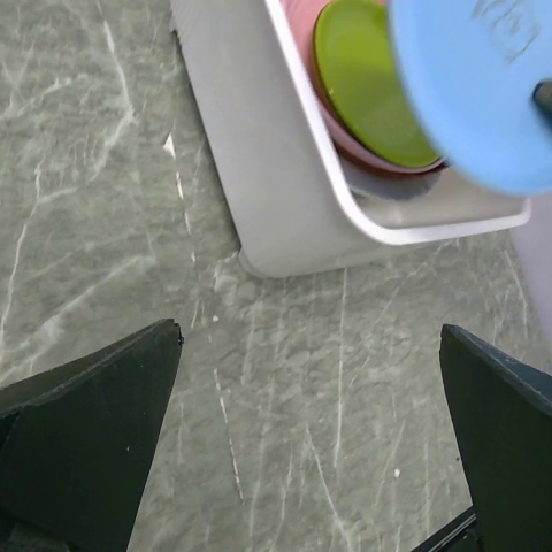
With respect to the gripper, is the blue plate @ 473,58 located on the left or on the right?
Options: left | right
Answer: right
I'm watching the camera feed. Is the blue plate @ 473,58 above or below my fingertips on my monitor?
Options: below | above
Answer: above
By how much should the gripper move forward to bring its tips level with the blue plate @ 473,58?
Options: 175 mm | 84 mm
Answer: 175 mm
